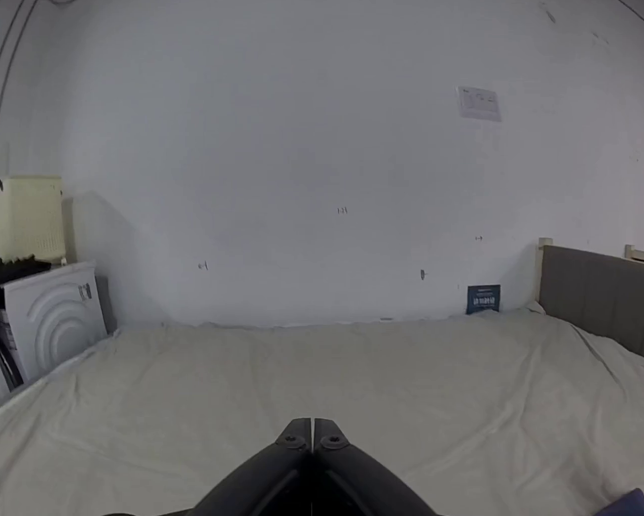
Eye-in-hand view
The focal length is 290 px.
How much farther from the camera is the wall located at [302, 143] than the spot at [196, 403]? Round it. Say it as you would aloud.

sixty centimetres

